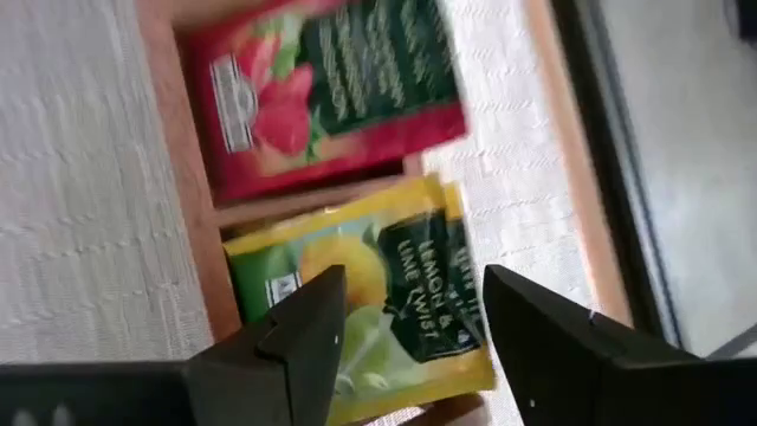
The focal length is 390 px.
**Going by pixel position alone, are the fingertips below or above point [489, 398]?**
above

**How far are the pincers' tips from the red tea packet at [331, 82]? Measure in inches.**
2.8

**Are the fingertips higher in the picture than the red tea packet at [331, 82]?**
no

